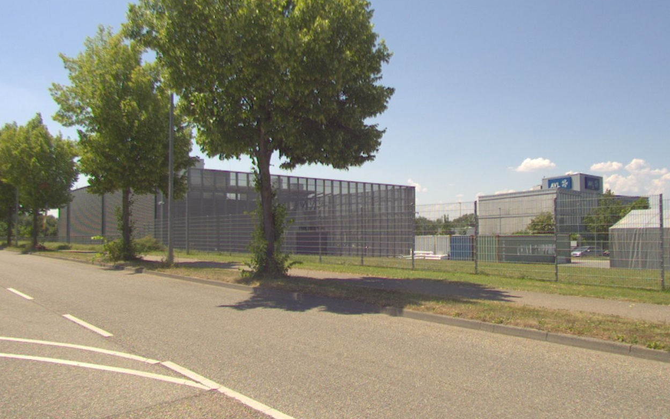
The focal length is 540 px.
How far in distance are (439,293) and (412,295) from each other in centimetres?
124

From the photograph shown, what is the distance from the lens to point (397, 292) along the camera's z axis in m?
10.8

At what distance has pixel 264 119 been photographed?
13.1 metres

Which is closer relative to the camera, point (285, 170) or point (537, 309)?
point (537, 309)

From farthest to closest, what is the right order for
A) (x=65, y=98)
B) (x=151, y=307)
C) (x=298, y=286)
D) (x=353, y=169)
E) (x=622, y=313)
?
1. (x=65, y=98)
2. (x=353, y=169)
3. (x=298, y=286)
4. (x=151, y=307)
5. (x=622, y=313)

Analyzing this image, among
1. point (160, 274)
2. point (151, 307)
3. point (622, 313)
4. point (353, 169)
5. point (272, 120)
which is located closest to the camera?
point (622, 313)

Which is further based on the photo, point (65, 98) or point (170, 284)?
point (65, 98)

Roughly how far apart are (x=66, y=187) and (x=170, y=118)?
18609 mm

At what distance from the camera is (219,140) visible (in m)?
13.7

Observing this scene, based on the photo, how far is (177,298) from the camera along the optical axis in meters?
11.8

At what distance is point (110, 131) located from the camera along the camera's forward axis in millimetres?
19560

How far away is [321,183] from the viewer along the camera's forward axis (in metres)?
61.5

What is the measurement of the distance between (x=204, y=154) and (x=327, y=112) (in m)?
5.07

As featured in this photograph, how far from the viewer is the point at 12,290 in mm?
14487

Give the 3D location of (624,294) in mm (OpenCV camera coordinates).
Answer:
(6102, 1731, 10985)

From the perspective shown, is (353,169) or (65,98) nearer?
(353,169)

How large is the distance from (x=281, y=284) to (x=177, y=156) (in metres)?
10.6

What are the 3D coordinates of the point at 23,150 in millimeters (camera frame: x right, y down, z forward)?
(-19098, -3507, 34036)

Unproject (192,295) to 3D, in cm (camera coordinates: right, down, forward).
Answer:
(-320, 189, 1224)

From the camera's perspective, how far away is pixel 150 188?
72.6 feet

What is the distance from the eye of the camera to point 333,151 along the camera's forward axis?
12.3 m

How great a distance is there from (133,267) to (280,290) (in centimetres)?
1054

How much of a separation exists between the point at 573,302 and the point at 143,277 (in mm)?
12833
